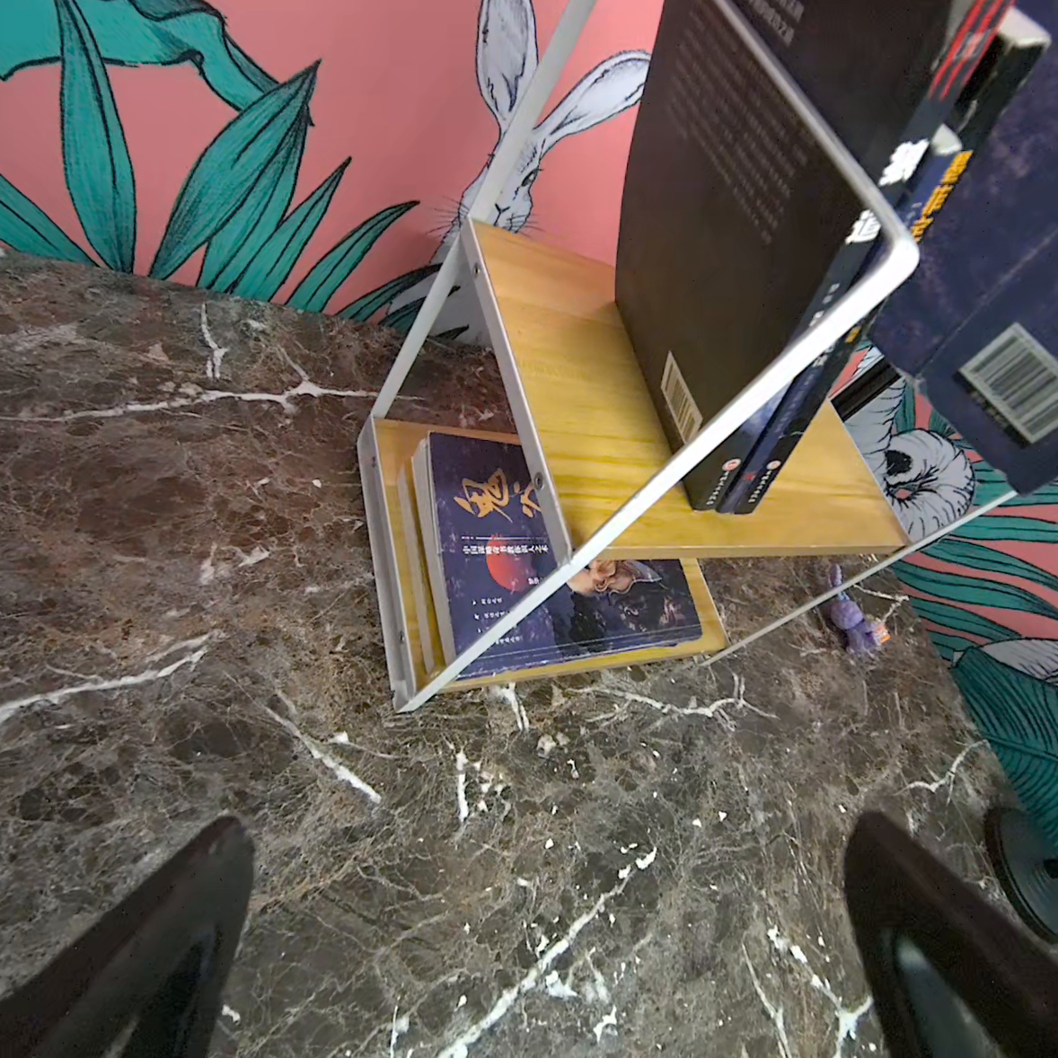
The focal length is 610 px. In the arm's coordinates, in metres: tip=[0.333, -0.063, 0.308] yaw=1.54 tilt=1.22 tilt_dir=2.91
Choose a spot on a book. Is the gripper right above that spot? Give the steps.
Book: pixel (623, 606)
Where the gripper would land: (256, 978)
Error right in the image ≈ 0.182 m
Error up in the image ≈ 0.204 m
Image right, in the arm's axes = (cos(yaw), sin(yaw)) = (cos(1.54), sin(1.54)) = (0.031, 1.000)
Image up, in the arm's axes = (-sin(yaw), cos(yaw)) = (-1.000, 0.031)
Move = error right × image right + error up × image up = 0.182 × (0.031, 1.000) + 0.204 × (-1.000, 0.031) = (-0.198, 0.188) m
Goal = tip + move = (0.333, -0.063) + (-0.198, 0.188) = (0.135, 0.125) m
Distance to move = √((-0.198)² + 0.188²) = 0.273 m
Lined up (within 0.02 m)? 0.273 ≥ 0.02, so no
